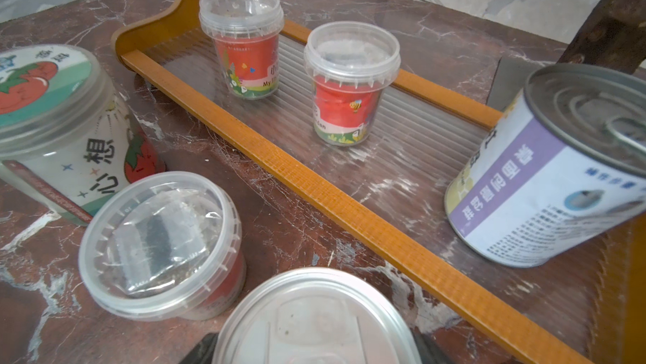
Operator: The tomato-lid jar near (64, 142) relative to the end effector axis, up/down, as seen from the wrist camera?
[1] down 2.3 inches
[2] up 2.3 inches
Robot: [2]
Operator: How far apart sideways are the gripper tips and the tomato-lid jar near (64, 142), and in what direction?
[1] left 5.6 inches
[2] right 5.6 inches
Robot: [1]
Operator: find the forward offset of the tomato-lid jar near (64, 142) from the fingertips along the approach axis
[1] 2.9 inches
[2] 5.8 inches
[3] 1.4 inches
Robot: [1]
